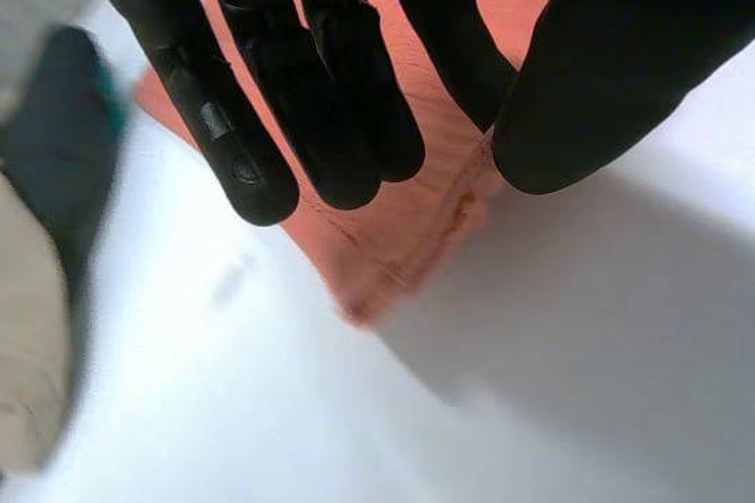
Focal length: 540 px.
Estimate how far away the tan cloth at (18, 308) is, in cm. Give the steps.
True size ≈ 14.3 cm
Edges: (18, 199), (18, 470)
Size in pixels = 470 − 199 = 271 px
Depth = focal length × true size ÷ size in pixels = 540 × 14.3 ÷ 271 = 28.5 cm
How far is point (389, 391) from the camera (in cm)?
17.9
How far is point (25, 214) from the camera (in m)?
0.300
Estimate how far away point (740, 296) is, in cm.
13.9
